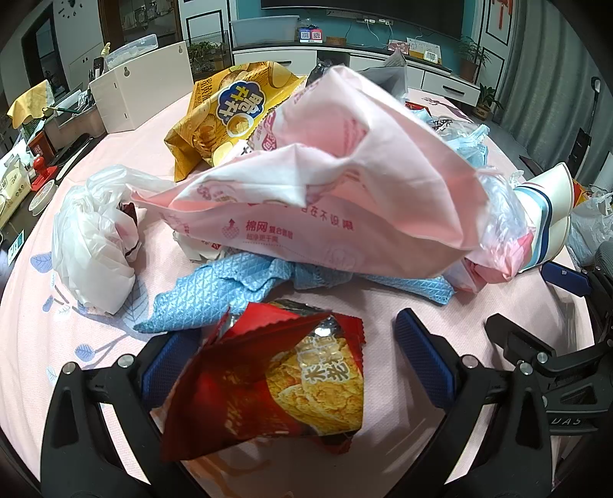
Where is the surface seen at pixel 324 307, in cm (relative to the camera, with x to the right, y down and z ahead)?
(1.3, 3.0, 11.6)

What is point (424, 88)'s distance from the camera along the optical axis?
1.340 m

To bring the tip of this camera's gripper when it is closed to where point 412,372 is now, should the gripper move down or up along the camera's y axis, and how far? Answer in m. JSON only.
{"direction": "down", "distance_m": 0.027}

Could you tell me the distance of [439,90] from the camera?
132.0 cm

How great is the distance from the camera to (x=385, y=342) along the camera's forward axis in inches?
4.11

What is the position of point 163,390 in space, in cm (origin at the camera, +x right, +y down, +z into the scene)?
(-4.9, 5.2, 6.3)

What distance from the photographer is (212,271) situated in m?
0.095

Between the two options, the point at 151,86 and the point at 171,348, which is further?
the point at 151,86

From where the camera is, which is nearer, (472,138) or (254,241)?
(254,241)

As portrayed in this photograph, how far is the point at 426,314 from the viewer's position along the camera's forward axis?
4.38 inches

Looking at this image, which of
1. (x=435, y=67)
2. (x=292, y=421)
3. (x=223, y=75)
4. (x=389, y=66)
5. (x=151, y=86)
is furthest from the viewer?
(x=435, y=67)

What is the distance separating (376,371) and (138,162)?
28.9 centimetres

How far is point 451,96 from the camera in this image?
1.335 m

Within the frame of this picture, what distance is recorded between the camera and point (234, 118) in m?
0.167

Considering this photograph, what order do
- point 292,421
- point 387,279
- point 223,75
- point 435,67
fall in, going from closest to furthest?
point 292,421 < point 387,279 < point 223,75 < point 435,67

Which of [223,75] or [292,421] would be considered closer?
[292,421]

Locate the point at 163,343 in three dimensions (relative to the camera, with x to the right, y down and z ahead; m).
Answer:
(-0.053, 0.038, 0.075)

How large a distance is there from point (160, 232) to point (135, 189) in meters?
0.037

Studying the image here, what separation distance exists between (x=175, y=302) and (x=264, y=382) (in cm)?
4.7

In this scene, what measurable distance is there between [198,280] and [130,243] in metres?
0.065

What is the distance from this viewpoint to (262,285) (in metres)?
0.097

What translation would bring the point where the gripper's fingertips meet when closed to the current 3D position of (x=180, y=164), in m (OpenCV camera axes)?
(-0.101, -0.106, 0.046)

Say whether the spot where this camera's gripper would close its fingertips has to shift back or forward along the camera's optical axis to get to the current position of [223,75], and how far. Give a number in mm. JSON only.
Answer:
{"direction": "forward", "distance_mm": 28}

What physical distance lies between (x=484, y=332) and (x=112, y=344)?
223 mm

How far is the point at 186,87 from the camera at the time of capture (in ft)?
1.138

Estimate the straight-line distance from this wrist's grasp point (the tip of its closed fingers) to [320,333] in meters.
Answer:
0.039

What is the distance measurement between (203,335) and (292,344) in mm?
47
